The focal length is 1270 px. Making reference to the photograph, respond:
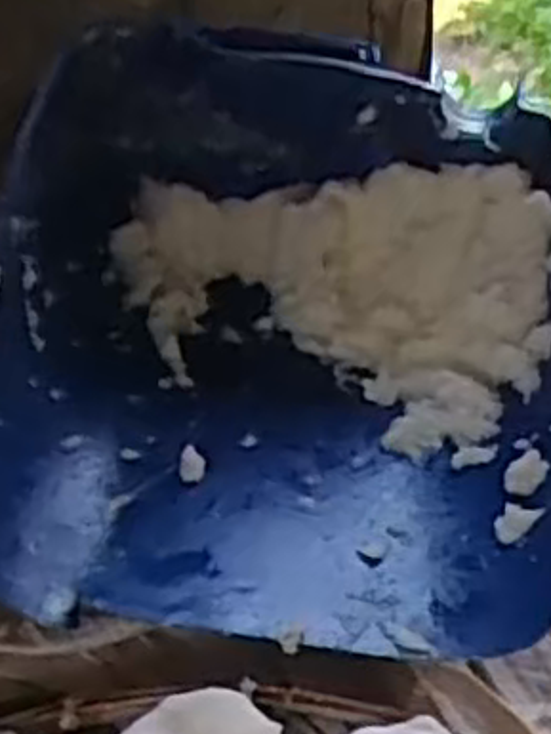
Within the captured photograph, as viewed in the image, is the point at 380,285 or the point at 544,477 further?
the point at 380,285

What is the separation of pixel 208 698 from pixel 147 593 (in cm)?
6.0

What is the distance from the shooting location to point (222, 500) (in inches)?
24.34

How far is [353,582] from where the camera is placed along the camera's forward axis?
1.913 ft

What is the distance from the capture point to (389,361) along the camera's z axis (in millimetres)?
702

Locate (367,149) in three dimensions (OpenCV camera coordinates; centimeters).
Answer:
(5.3, -12.4, 74.8)

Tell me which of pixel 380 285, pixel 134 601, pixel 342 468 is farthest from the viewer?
pixel 380 285

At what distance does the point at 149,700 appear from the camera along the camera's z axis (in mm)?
546

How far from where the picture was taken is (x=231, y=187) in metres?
0.785

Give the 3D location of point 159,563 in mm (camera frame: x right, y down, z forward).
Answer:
(-53, 89, 576)

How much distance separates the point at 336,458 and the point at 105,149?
0.753ft

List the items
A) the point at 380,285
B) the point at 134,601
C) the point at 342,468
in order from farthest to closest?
the point at 380,285 → the point at 342,468 → the point at 134,601

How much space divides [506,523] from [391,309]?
168 mm

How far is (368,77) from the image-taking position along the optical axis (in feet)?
2.252

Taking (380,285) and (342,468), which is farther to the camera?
(380,285)

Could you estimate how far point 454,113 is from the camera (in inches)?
27.09

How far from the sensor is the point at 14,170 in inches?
24.52

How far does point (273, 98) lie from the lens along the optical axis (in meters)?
0.709

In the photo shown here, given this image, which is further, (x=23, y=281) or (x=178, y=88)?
(x=178, y=88)

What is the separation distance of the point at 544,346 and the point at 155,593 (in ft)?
0.799

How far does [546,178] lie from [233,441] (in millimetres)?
213

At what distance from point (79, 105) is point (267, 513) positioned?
10.44 inches

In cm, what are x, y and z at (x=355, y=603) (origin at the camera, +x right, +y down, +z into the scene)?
(3.6, 10.8, 57.1)
